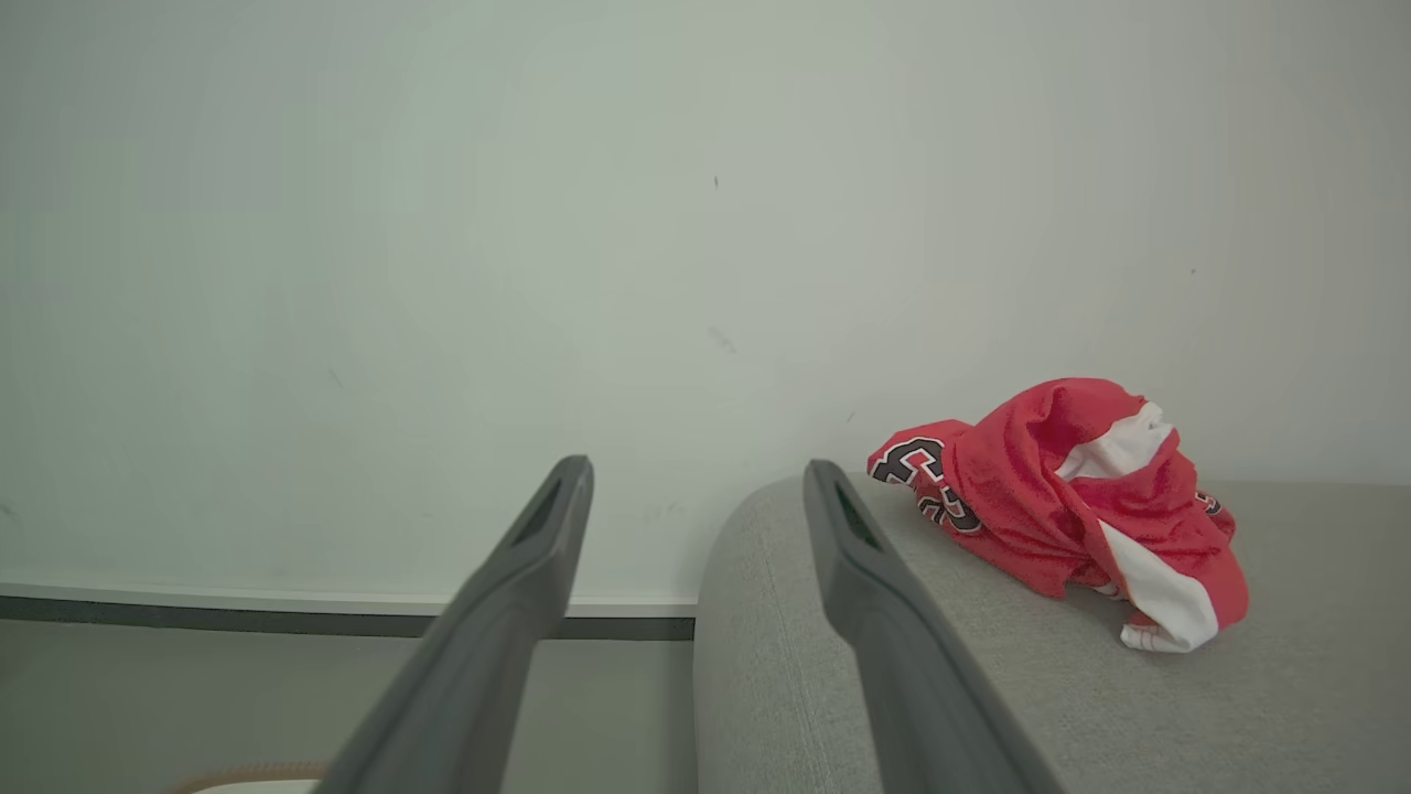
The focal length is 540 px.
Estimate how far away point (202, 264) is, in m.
0.53
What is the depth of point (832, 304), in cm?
58.7
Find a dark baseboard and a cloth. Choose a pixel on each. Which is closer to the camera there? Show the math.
Dark baseboard: at (620, 626), depth ~ 75.2 cm
Cloth: at (1055, 486), depth ~ 31.8 cm
Compare the depths: 31.8 < 75.2
Closer to the camera: cloth
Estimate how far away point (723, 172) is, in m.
0.53
